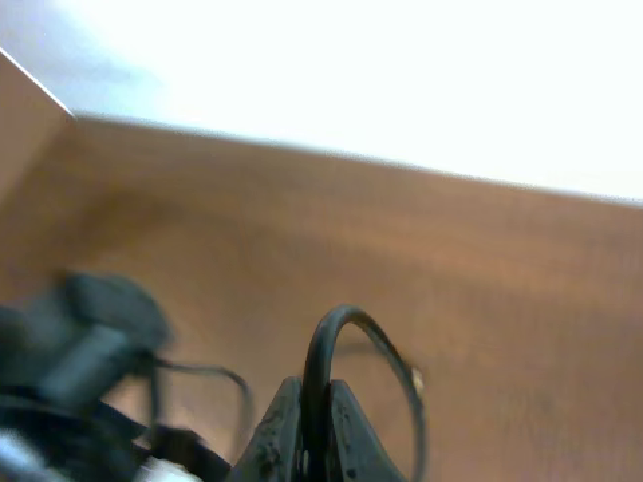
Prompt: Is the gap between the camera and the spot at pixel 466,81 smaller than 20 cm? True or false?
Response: False.

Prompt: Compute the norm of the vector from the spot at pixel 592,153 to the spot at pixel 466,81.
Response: 0.163 m.

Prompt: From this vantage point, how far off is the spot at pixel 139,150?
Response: 0.845 m.

